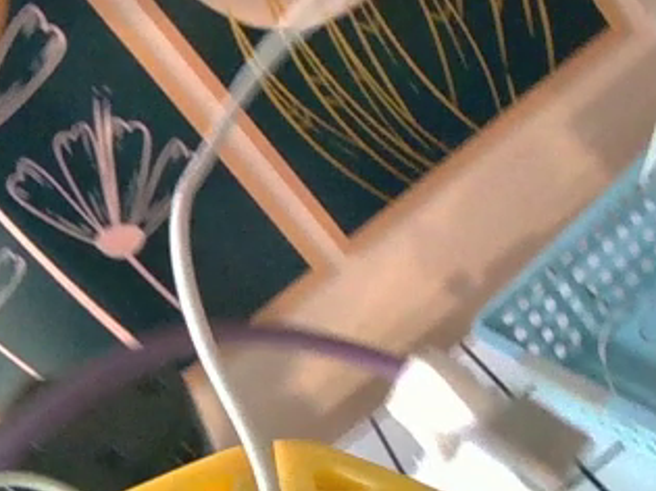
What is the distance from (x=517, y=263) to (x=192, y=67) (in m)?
0.357

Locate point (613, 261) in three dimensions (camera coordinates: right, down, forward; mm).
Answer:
(199, 10, 601)

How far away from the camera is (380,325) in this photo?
79.1 centimetres

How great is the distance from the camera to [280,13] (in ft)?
2.279

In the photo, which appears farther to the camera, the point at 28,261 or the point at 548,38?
the point at 548,38

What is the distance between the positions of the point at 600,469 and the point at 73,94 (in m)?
0.486

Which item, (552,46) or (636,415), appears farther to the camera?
(552,46)

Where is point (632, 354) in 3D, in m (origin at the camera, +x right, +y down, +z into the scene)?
(0.203, 0.072, 0.578)

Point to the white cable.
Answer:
(184,252)

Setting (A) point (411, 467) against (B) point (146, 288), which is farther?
(B) point (146, 288)

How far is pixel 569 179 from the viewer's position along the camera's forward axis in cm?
79.0

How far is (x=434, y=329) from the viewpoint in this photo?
0.803 meters

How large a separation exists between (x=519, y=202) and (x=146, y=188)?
0.345 meters

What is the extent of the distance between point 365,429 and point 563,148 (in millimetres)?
316

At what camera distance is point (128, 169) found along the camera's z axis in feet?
2.305

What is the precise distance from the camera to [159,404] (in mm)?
232

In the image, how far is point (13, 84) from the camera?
66.1 centimetres

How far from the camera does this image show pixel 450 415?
0.210 m
